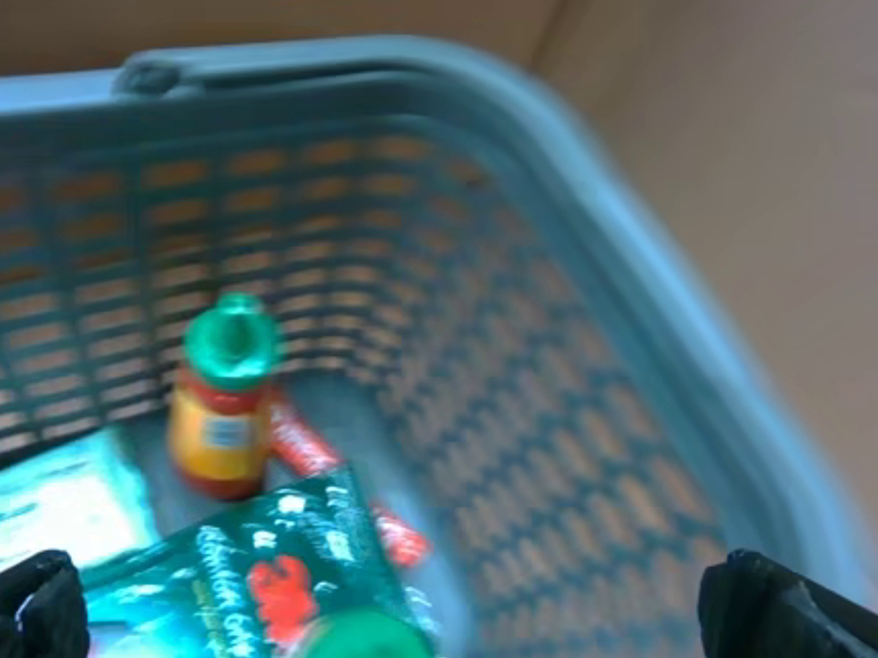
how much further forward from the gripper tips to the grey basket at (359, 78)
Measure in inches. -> 8.7
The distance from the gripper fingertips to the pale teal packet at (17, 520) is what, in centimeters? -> 34.9
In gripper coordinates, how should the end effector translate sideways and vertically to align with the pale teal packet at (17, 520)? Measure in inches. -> 8.4 left, then 6.8 down
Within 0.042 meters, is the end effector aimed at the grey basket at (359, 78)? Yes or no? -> No
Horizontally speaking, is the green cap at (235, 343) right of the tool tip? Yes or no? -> No
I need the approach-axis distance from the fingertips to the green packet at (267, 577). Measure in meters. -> 0.219
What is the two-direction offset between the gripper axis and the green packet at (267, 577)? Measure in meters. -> 0.079 left, then 0.216 down
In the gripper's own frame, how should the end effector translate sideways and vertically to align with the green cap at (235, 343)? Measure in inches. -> 3.3 left, then 2.7 down
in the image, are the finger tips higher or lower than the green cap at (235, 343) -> Lower
